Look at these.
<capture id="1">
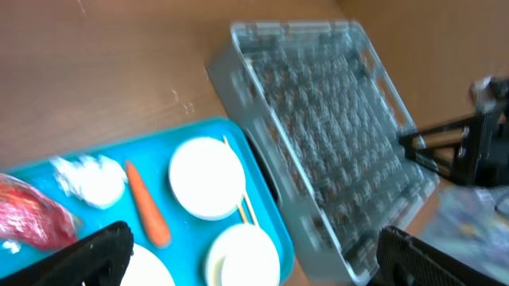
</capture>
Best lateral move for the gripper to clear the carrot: right.
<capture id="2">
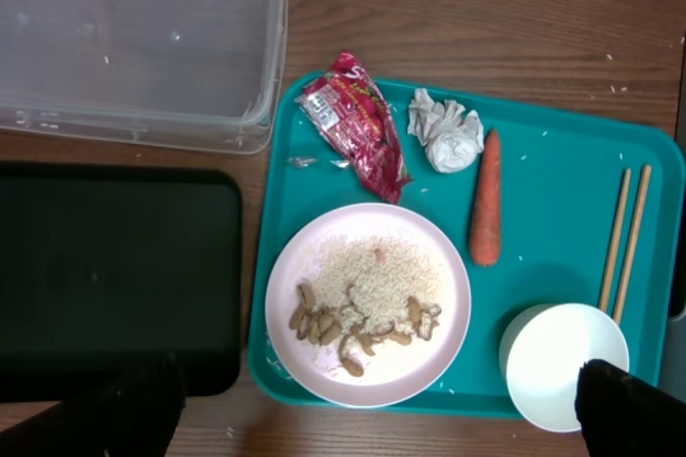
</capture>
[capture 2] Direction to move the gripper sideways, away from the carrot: left.
